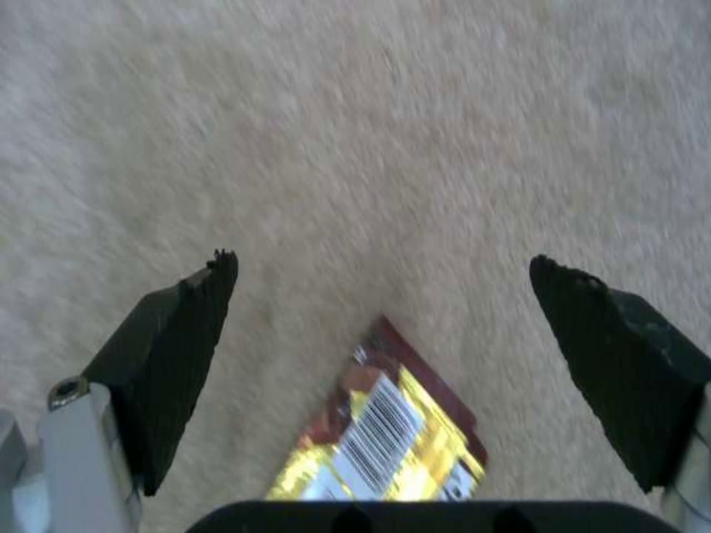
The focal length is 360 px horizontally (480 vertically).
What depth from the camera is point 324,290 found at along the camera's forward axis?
16.7cm

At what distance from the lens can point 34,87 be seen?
161 mm

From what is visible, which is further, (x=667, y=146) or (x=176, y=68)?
(x=667, y=146)

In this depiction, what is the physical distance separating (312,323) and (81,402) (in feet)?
0.335

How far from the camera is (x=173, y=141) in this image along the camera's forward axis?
16.8 cm

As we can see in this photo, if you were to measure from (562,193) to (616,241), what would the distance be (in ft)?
0.120

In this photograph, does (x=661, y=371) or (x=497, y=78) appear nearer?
(x=661, y=371)

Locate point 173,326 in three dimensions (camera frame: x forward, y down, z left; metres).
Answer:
(0.086, 0.010, 0.044)

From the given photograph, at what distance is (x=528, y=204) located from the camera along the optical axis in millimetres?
195

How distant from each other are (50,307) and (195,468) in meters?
0.077

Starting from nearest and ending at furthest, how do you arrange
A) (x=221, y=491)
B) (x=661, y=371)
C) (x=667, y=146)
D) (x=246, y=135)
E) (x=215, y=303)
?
(x=661, y=371) → (x=215, y=303) → (x=221, y=491) → (x=246, y=135) → (x=667, y=146)

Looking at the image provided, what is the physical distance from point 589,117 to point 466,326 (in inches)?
5.10

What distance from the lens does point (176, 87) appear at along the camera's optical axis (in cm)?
17.3

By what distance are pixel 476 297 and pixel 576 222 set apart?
71mm

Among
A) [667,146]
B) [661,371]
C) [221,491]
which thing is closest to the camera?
[661,371]

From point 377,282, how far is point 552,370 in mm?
94

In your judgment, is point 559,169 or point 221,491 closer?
point 221,491

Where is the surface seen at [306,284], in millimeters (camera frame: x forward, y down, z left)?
(166, 5, 23)

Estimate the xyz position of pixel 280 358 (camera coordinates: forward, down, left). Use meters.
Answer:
(0.158, 0.029, 0.033)

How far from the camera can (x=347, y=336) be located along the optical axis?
0.164m

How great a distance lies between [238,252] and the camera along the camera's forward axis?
0.536 feet

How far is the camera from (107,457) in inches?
2.37

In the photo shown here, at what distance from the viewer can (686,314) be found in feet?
0.655
